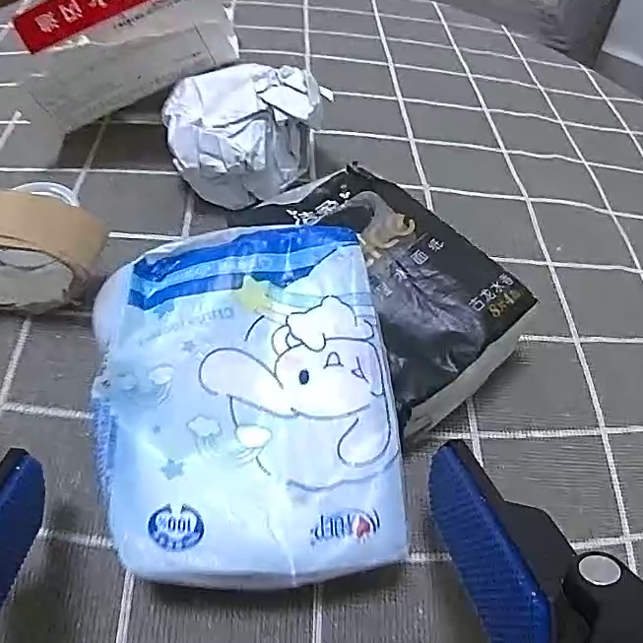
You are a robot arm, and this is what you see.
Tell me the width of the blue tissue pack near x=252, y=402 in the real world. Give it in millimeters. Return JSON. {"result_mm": 62}
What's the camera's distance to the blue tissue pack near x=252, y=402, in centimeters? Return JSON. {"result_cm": 12.3}
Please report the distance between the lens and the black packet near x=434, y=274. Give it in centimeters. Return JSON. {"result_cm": 14.5}
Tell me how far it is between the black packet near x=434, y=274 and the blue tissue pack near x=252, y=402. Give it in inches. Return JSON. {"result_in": 2.3}
